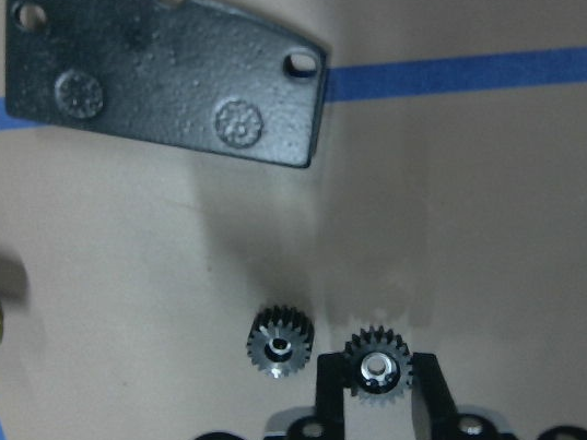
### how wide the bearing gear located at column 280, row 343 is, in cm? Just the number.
2.0

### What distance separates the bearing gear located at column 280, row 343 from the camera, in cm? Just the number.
17.0

